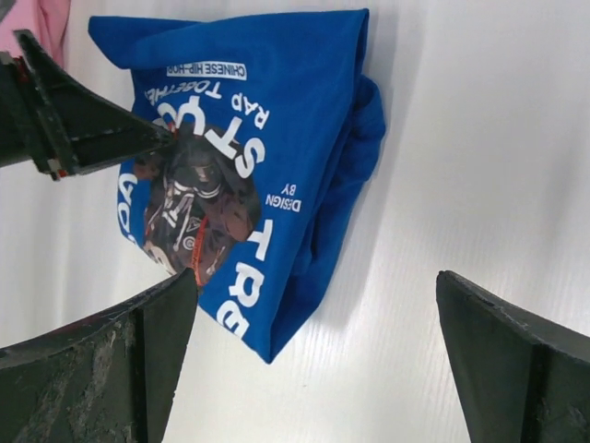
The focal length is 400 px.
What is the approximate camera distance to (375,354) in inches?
10.93

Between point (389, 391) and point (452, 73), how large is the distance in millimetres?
215

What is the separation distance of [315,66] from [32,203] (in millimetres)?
521

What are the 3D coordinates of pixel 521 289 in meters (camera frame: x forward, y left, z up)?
(0.220, -0.131, -0.039)

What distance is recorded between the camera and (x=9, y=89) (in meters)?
0.287

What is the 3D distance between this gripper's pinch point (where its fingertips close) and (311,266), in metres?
0.141

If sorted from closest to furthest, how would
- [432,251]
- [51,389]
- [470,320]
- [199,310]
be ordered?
[51,389]
[470,320]
[432,251]
[199,310]

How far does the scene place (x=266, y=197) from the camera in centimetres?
27.8

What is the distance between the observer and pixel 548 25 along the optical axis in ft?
0.681

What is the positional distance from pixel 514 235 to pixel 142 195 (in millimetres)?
313

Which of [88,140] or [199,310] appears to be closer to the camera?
[88,140]

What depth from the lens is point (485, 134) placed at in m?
0.229

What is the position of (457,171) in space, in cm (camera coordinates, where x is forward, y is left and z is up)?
(24.0, -10.1, 3.1)

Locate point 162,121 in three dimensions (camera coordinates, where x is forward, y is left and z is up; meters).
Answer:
(0.357, 0.114, 0.087)

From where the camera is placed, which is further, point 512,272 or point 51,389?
point 512,272

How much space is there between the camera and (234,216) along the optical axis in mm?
295

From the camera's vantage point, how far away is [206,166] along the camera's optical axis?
31.9 cm

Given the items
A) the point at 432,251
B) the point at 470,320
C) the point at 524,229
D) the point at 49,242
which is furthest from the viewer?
the point at 49,242

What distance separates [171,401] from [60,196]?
1.678 ft

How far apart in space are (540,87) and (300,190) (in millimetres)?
152

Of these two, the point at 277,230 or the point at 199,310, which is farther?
the point at 199,310

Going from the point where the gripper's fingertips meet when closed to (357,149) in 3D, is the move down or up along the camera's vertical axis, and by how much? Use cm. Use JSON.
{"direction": "up", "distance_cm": 7.0}

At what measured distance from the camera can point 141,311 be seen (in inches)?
4.16

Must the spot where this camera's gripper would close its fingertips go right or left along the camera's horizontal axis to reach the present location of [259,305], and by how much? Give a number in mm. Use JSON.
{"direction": "left", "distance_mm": 31}

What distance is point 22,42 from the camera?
281mm

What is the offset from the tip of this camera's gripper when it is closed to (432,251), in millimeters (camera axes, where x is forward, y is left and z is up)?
(102, -81, 2)

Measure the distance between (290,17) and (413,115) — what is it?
11.0cm
